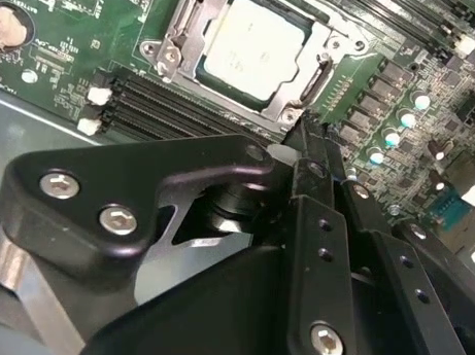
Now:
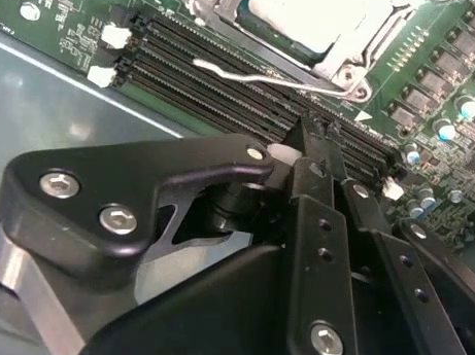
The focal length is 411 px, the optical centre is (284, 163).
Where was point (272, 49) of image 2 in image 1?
[226, 99]
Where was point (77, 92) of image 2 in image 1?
[69, 138]
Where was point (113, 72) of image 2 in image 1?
[98, 122]
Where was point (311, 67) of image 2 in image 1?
[259, 111]
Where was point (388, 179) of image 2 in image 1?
hidden
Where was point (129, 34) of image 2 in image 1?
[109, 93]
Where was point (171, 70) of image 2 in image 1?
[146, 117]
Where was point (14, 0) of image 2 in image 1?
[17, 68]
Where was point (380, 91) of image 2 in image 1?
hidden
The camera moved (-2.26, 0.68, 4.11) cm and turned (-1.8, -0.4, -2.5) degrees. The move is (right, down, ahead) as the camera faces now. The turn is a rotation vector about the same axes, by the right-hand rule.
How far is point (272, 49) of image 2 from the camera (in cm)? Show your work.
Match in image 1: (226, 99)
Lens distortion: small
Corrected for the turn = (226, 99) rotated by (1.8, 0.4, 2.5) degrees = (232, 83)
Disparity in x = 232 − 272 = -40 px
Pixels from centre = 232 − 284 = -52 px
Depth = (focal length × move right − pixels from centre × move ahead) ÷ disparity = (411 × (-2.26) − (-52) × 4.11) ÷ (-40) = (-928.86 − (-213.72)) ÷ (-40) = -715.14 ÷ (-40) = 17.9 cm
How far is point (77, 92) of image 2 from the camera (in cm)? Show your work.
Match in image 1: (69, 138)
Lens distortion: small
Corrected for the turn = (69, 138) rotated by (1.8, 0.4, 2.5) degrees = (74, 116)
Disparity in y = 116 − 92 = 24 px
Pixels from centre = 116 − 163 = -47 px
Depth = (focal length × move down − pixels from centre × move ahead) ÷ disparity = (411 × 0.68 − (-47) × 4.11) ÷ 24 = (279.48 − (-193.17)) ÷ 24 = 472.65 ÷ 24 = 19.7 cm
